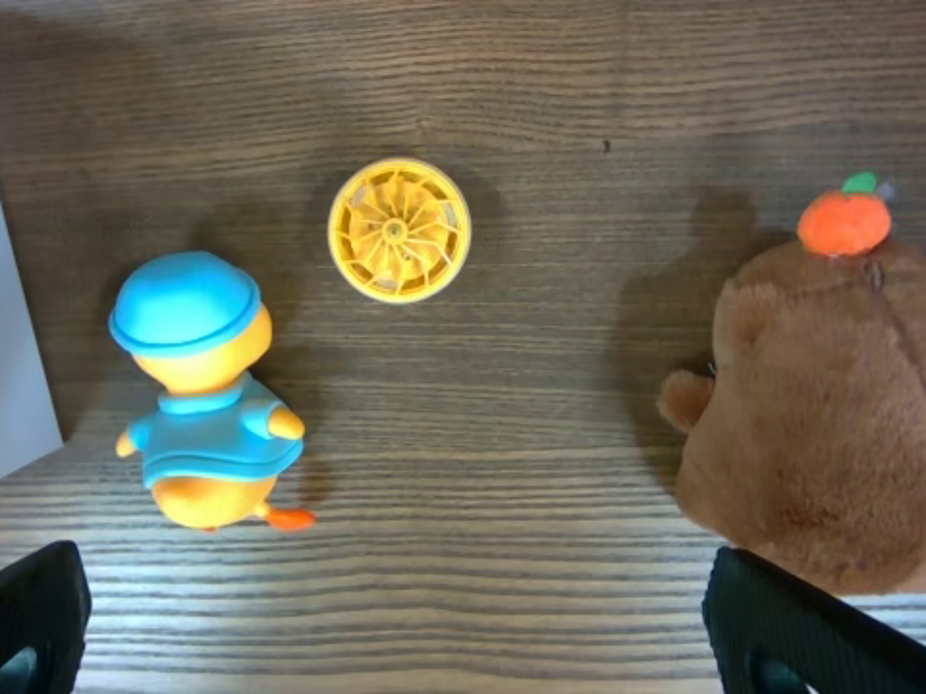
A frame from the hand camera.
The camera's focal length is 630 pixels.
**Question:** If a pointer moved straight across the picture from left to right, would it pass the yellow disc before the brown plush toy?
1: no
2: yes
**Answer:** 2

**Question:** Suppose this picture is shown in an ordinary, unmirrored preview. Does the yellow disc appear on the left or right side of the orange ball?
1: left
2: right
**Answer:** 1

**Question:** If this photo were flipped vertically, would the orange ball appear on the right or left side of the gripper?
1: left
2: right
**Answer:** 2

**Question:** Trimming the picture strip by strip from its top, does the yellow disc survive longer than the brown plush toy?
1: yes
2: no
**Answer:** 2

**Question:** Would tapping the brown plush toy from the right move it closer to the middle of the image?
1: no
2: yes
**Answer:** 2

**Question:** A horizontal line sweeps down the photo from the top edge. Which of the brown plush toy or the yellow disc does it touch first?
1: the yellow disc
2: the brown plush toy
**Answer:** 1

